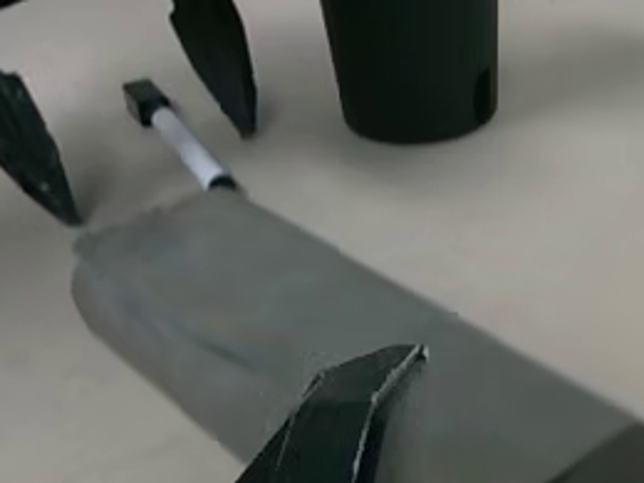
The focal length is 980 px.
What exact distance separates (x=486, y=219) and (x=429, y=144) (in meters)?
0.055

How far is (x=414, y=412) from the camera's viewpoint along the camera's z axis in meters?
0.096

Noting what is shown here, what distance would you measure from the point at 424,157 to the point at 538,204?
5.0cm

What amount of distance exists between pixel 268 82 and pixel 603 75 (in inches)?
5.18

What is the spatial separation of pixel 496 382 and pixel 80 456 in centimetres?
9.9

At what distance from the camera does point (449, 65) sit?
32.7cm

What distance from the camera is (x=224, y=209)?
0.270 meters

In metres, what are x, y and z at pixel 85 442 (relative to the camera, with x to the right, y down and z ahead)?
(-0.053, 0.046, 0.235)

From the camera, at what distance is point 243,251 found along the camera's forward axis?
0.251 metres

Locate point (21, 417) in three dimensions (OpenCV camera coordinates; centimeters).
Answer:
(-7.0, 4.2, 24.6)

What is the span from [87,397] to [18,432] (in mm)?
17

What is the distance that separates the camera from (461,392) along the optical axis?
187 millimetres

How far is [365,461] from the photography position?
0.075 metres

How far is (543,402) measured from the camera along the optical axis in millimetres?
179

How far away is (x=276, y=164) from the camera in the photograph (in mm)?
339

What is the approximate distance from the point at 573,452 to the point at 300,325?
0.076 meters

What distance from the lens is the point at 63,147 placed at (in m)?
0.369

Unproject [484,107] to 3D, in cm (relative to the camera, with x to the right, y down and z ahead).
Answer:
(5.7, -4.7, 34.4)
